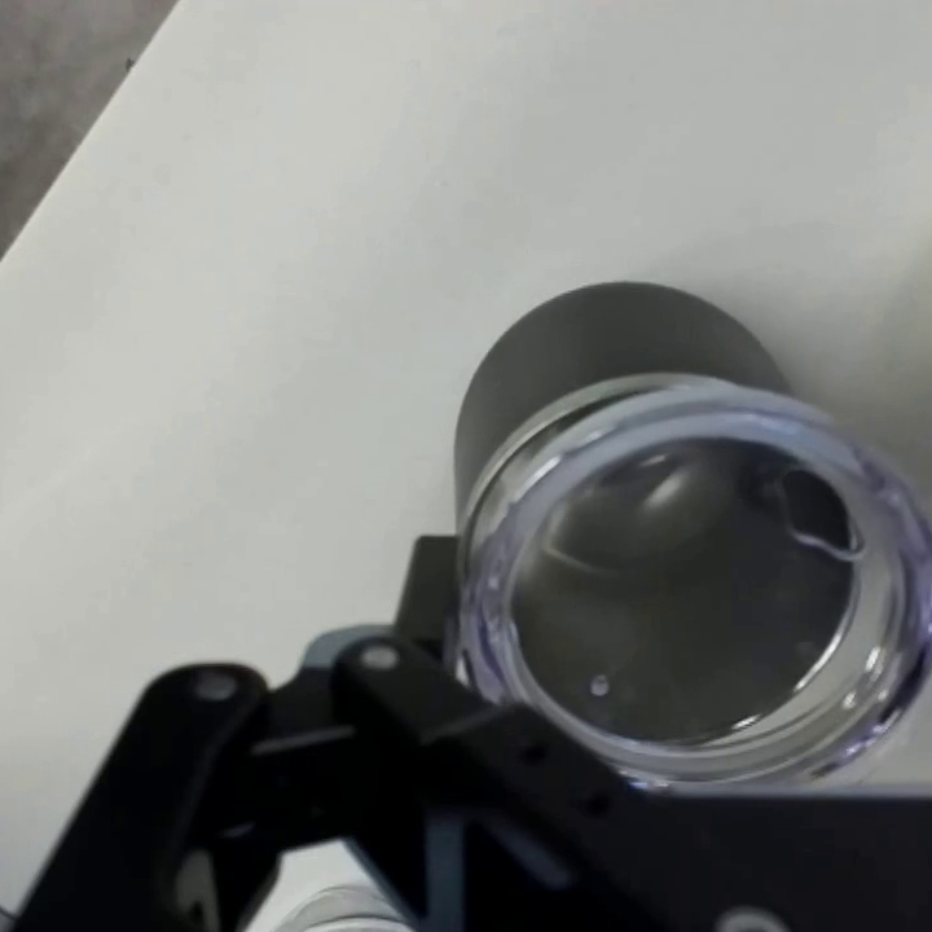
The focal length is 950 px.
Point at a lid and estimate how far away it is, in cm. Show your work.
Position in the image: (707, 587)
Opposite edges: (520, 481), (915, 697)
Size in the image = √((915 - 520)² + (697 - 481)²) = 450 px
True size ≈ 7.8 cm
Distance from the camera = focal length × true size / size in the image = 950 × 7.8 / 450 = 16.5 cm
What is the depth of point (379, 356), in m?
0.28
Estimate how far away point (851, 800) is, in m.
0.10
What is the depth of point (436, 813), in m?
0.10
